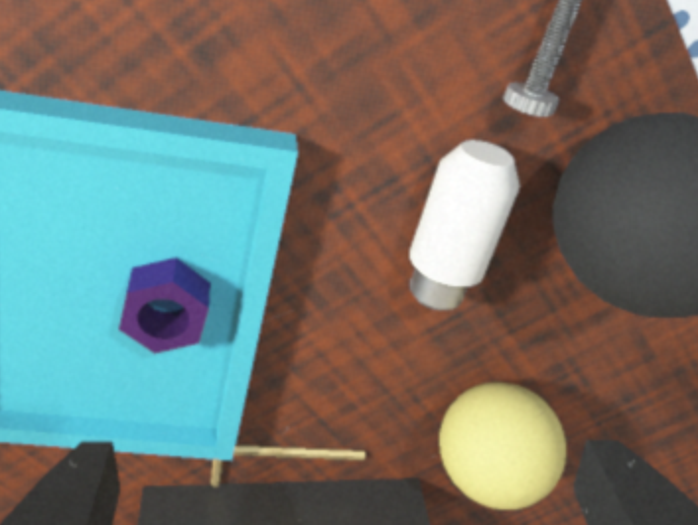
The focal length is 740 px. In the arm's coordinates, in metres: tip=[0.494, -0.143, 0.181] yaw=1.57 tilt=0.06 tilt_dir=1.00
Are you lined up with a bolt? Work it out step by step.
Bolt: at (547, 56)
Where the gripper would land: (301, 138)
Gap right in the picture ≈ 0.066 m
Gap up in the picture ≈ 0.028 m
Picture right, in the arm's axes = (cos(yaw), sin(yaw)) = (cos(1.57), sin(1.57)) = (0.001, 1.000)
Picture up, in the arm's axes = (-sin(yaw), cos(yaw)) = (-1.000, 0.001)
Move = gap right × picture right + gap up × picture up = 0.066 × (0.001, 1.000) + 0.028 × (-1.000, 0.001) = (-0.028, 0.066) m
New position = tip + move = (0.494, -0.143) + (-0.028, 0.066) = (0.466, -0.077) m
Length of the move = √((-0.028)² + 0.066²) = 0.072 m
Lined up (within 0.02 m)? 0.072 ≥ 0.02, so no
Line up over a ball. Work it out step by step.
Ball: at (667, 216)
Where the gripper would land: (301, 138)
Gap right in the picture ≈ 0.086 m
Gap up in the picture ≈ 0.002 m
Picture right, in the arm's axes = (cos(yaw), sin(yaw)) = (cos(1.57), sin(1.57)) = (0.001, 1.000)
Picture up, in the arm's axes = (-sin(yaw), cos(yaw)) = (-1.000, 0.001)
Move = gap right × picture right + gap up × picture up = 0.086 × (0.001, 1.000) + 0.002 × (-1.000, 0.001) = (-0.002, 0.086) m
New position = tip + move = (0.494, -0.143) + (-0.002, 0.086) = (0.492, -0.057) m
Length of the move = √((-0.002)² + 0.086²) = 0.086 m
Lined up to begin with (within 0.02 m)? 0.086 ≥ 0.02, so no
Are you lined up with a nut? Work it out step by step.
Nut: at (160, 322)
Where the gripper would land: (301, 138)
Gap right in the picture ≈ -0.045 m
Gap up in the picture ≈ -0.060 m
Picture right, in the arm's axes = (cos(yaw), sin(yaw)) = (cos(1.57), sin(1.57)) = (0.001, 1.000)
Picture up, in the arm's axes = (-sin(yaw), cos(yaw)) = (-1.000, 0.001)
Move = gap right × picture right + gap up × picture up = -0.045 × (0.001, 1.000) + (-0.060) × (-1.000, 0.001) = (0.060, -0.045) m
New position = tip + move = (0.494, -0.143) + (0.060, -0.045) = (0.554, -0.188) m
Length of the move = √(0.060² + (-0.045)²) = 0.075 m
Lined up (within 0.02 m)? 0.075 ≥ 0.02, so no
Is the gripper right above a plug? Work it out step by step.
Plug: at (462, 222)
Where the gripper would land: (301, 138)
Gap right in the picture ≈ 0.045 m
Gap up in the picture ≈ -0.016 m
Picture right, in the arm's axes = (cos(yaw), sin(yaw)) = (cos(1.57), sin(1.57)) = (0.001, 1.000)
Picture up, in the arm's axes = (-sin(yaw), cos(yaw)) = (-1.000, 0.001)
Move = gap right × picture right + gap up × picture up = 0.045 × (0.001, 1.000) + (-0.016) × (-1.000, 0.001) = (0.016, 0.045) m
New position = tip + move = (0.494, -0.143) + (0.016, 0.045) = (0.510, -0.098) m
Length of the move = √(0.016² + 0.045²) = 0.048 m
Lined up (within 0.02 m)? 0.048 ≥ 0.02, so no
